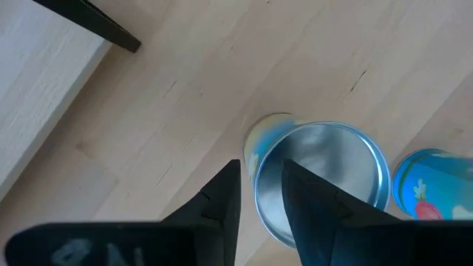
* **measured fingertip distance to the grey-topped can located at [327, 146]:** 4.4 cm
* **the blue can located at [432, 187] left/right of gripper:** right
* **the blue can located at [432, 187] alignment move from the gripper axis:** 14.0 cm right, 4.8 cm down
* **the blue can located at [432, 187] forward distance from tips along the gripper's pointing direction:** 6.1 cm
